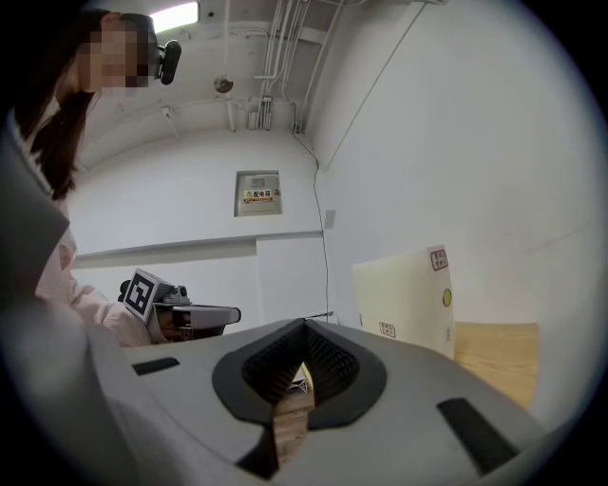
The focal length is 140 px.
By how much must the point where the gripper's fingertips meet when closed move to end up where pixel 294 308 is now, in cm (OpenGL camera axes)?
(-8.4, -51.4, -109.3)

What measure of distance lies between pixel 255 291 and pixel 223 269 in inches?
14.39

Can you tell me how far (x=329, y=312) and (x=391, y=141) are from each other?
1390mm

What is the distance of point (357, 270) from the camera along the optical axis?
1.237 ft

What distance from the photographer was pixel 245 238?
1291mm

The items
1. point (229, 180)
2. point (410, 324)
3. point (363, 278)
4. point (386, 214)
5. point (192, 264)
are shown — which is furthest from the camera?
point (229, 180)

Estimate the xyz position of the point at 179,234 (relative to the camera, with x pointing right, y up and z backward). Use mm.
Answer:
(-1196, 93, -1118)

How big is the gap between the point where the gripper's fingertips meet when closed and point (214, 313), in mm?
112

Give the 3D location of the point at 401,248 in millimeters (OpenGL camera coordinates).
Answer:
(529, -20, -699)

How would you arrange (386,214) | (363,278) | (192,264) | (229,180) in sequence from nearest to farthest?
(363,278) → (386,214) → (192,264) → (229,180)

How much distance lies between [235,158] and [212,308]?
1.87 meters

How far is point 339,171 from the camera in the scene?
1.22 m

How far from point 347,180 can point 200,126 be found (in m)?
2.20

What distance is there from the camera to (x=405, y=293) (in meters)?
0.23

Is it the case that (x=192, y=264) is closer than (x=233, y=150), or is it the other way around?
(x=192, y=264)

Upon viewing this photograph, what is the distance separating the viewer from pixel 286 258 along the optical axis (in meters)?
1.30

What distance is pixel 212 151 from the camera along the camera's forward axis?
1.45 m

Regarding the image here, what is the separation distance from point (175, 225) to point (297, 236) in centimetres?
123.8

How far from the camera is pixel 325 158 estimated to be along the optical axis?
4.738ft

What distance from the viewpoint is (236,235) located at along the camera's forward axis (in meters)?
1.23

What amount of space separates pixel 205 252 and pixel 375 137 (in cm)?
168.5

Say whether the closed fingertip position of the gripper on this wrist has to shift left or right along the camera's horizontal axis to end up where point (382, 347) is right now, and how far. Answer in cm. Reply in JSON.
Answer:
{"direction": "right", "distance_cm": 4.8}

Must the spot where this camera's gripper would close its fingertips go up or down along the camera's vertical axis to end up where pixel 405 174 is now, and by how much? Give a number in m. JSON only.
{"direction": "up", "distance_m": 0.419}

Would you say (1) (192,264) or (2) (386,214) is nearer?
(2) (386,214)

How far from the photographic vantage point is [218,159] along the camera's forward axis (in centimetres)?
142.5

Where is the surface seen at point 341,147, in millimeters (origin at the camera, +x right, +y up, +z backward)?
(335, 877, -1134)

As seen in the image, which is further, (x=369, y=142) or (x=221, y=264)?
(x=221, y=264)
